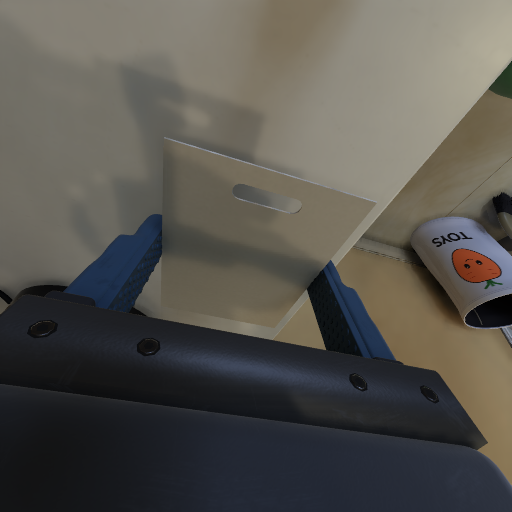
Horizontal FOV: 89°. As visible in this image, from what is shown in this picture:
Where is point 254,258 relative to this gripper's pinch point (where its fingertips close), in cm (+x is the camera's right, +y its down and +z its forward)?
(0.7, 0.4, -1.6)

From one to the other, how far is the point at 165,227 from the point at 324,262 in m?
0.082

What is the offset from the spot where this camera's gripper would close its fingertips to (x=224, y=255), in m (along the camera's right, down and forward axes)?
(-0.008, 0.003, -0.016)

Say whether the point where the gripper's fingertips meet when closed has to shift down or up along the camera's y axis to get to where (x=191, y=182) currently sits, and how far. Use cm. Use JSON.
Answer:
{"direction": "up", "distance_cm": 2.6}

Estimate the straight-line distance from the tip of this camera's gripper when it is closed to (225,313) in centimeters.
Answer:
5.6

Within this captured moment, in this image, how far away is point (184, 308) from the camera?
0.183m

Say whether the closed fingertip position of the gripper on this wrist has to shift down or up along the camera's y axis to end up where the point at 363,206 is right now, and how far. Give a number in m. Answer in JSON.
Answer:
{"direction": "up", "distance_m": 0.018}

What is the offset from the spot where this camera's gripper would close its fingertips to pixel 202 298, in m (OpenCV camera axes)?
(-0.027, 0.031, 0.019)

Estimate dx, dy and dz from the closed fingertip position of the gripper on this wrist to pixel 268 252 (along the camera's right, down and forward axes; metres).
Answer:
(0.015, 0.001, -0.020)

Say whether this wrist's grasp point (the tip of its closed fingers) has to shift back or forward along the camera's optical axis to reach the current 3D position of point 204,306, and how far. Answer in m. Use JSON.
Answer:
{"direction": "forward", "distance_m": 0.027}

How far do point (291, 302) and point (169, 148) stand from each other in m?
0.115

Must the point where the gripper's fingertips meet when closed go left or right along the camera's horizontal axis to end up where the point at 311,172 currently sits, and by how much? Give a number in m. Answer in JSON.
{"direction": "right", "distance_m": 0.044}

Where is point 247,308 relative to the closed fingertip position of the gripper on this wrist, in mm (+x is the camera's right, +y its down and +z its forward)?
(2, 39, 25)

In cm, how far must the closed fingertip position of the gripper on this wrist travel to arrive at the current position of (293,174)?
6.2

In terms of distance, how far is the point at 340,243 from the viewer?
0.124m

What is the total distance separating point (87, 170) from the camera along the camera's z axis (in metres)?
0.177

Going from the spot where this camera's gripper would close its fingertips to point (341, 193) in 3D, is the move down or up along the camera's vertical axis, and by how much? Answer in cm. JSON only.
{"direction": "up", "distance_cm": 2.2}

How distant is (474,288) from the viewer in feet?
3.174

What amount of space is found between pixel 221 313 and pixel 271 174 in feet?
0.384

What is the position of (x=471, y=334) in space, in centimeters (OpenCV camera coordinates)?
(89.6, 32.7, 107.8)
